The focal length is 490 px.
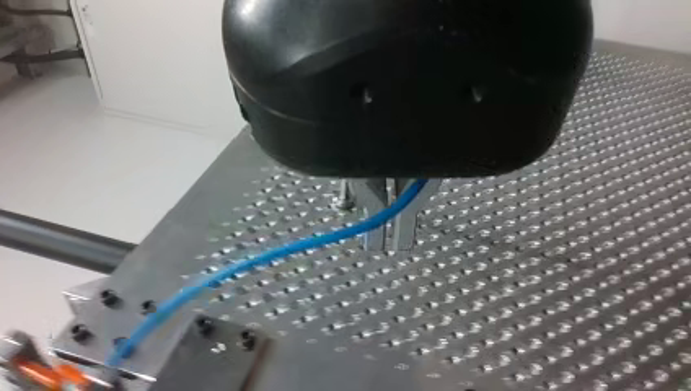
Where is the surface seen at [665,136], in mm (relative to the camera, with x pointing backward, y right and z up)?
(-555, 353, 79)

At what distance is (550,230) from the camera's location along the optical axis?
419 mm

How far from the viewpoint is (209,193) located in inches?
16.85

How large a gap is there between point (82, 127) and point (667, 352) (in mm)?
1797

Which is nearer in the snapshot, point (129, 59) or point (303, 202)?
point (303, 202)

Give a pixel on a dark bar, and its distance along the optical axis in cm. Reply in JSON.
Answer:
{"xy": [56, 241], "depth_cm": 41.5}

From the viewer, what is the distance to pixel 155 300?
337 mm

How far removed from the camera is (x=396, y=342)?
1.069 ft

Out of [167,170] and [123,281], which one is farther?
[167,170]

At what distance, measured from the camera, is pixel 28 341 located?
0.118 meters

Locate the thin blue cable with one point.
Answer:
(269, 256)

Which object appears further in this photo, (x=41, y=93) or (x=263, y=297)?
(x=41, y=93)

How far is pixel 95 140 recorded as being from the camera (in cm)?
163.9

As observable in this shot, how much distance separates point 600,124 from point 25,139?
1711 millimetres

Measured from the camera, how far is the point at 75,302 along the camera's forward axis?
35.3cm

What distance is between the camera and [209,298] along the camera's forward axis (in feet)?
1.119

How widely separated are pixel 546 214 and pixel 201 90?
4.591ft

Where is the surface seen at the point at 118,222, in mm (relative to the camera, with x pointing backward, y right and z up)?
(-1360, -633, -44)

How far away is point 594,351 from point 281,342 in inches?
8.14
